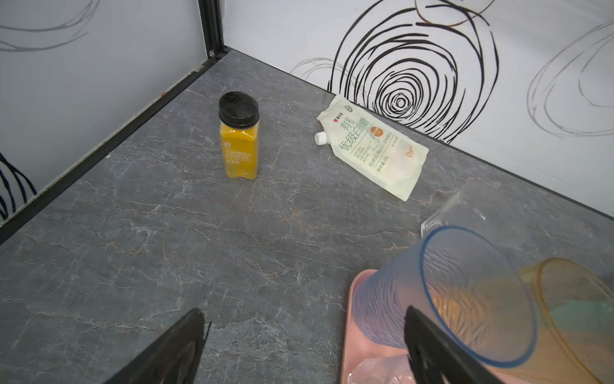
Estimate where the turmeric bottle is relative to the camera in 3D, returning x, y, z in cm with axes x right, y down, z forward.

[-6.9, -7.8, 22.8]

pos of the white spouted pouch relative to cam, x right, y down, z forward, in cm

[13.0, -7.3, 38.1]

